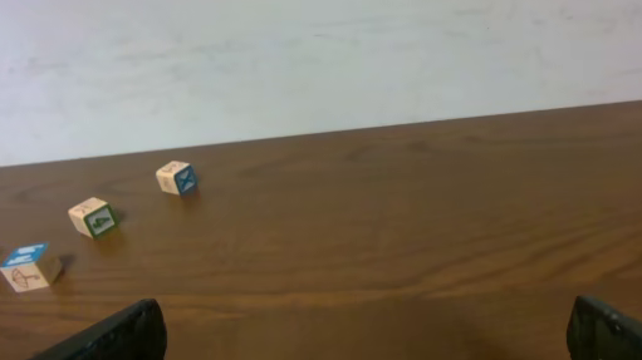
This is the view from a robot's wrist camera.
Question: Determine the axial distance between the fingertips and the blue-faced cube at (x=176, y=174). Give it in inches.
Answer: 15

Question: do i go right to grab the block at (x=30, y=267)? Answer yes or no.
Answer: no

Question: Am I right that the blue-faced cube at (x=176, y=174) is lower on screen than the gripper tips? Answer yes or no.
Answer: no

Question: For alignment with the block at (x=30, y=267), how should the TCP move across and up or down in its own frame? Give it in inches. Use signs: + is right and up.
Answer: -12, -6

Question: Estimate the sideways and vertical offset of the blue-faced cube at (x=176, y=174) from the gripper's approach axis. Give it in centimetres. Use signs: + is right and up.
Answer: -22, -12

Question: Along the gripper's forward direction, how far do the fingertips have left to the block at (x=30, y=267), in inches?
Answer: 9

